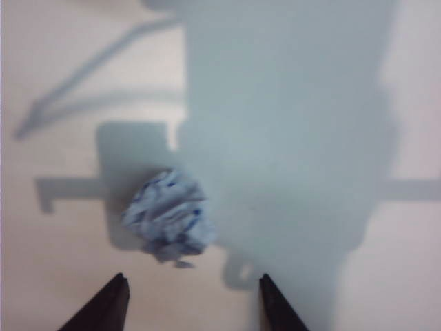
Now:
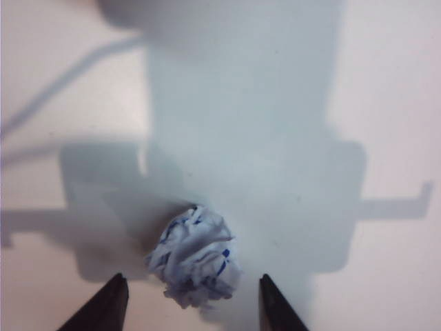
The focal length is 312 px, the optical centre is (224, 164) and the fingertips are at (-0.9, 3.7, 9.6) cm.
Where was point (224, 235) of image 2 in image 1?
[197, 196]
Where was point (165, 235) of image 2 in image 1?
[138, 195]
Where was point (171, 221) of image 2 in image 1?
[145, 183]
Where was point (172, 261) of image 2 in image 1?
[147, 219]
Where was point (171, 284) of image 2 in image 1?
[147, 240]
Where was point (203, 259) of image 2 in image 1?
[174, 217]
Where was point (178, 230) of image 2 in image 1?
[150, 191]
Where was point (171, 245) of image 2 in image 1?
[145, 204]
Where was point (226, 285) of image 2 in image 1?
[196, 241]
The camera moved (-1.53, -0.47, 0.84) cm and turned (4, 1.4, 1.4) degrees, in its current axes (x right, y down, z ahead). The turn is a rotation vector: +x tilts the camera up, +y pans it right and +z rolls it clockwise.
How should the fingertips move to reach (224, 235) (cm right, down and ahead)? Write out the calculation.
Match in image 1: (197, 196)
Lens distortion: small
Without the rotation = (197, 196) rotated by (-4, -1.4, -1.4) degrees = (190, 219)
Parallax in x = 190 - 224 = -34 px
Pixels from centre = 190 - 224 = -34 px
Depth = (focal length × move right - pixels from centre × move ahead) / parallax = (312 × (-1.53) - (-34) × 0.84) / (-34) = (-477.36 - (-28.56)) / (-34) = -448.8 / (-34) = 13.2 cm
Right of the camera = (x - centre x) × depth / focal length = (224 - 224) × 13.2 / 312 = 0.0 cm
Down from the camera = (y - centre y) × depth / focal length = (235 - 164) × 13.2 / 312 = 3.0 cm
From the fingertips = (right, down, depth) - fingertips = (0.0, 3.0, 13.2) - (-0.9, 3.7, 9.6) = (0.9, -0.7, 3.6) cm
Would the fingertips close on that exact spot? no
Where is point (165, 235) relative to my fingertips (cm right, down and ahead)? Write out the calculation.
Match in image 1: (138, 195)
Lens distortion: small
Without the rotation = (138, 195) rotated by (-4, -1.4, -1.4) degrees = (130, 220)
Parallax in x = 130 - 165 = -35 px
Pixels from centre = 130 - 224 = -94 px
Depth = (focal length × move right - pixels from centre × move ahead) / parallax = (312 × (-1.53) - (-94) × 0.84) / (-35) = (-477.36 - (-78.96)) / (-35) = -398.4 / (-35) = 11.4 cm
Right of the camera = (x - centre x) × depth / focal length = (165 - 224) × 11.4 / 312 = -2.2 cm
Down from the camera = (y - centre y) × depth / focal length = (235 - 164) × 11.4 / 312 = 2.6 cm
From the fingertips = (right, down, depth) - fingertips = (-2.2, 2.6, 11.4) - (-0.9, 3.7, 9.6) = (-1.3, -1.1, 1.8) cm
Would the fingertips close on that exact spot? no
